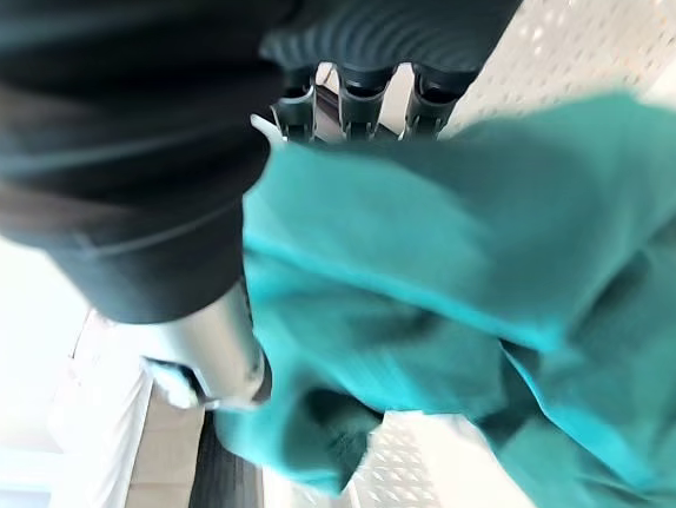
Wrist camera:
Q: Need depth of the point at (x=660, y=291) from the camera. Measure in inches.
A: 5.3in
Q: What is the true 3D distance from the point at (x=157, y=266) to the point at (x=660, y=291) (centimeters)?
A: 17.0cm
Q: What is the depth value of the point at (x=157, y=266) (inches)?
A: 2.4in
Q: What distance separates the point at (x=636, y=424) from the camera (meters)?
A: 0.126m
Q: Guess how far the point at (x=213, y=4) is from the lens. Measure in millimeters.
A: 42mm
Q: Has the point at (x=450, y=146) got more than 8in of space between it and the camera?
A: no
